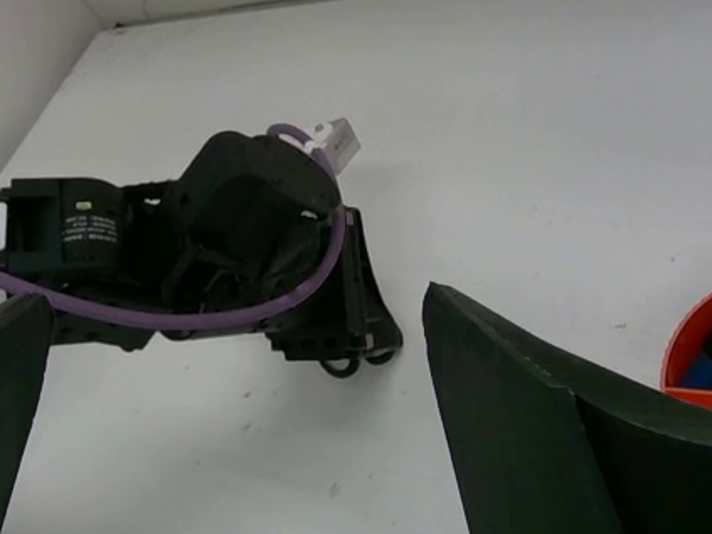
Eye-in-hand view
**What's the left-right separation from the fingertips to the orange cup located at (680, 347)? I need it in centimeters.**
22 to the right

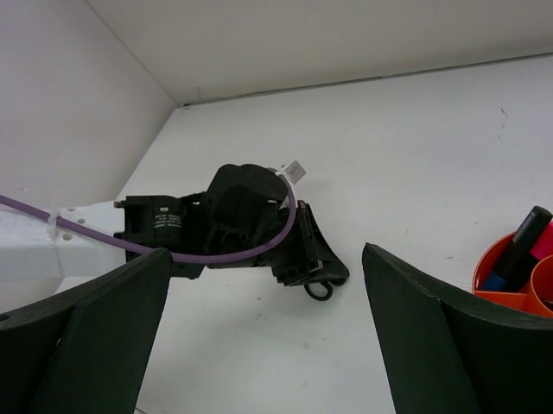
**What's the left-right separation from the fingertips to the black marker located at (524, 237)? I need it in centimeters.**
24 to the right

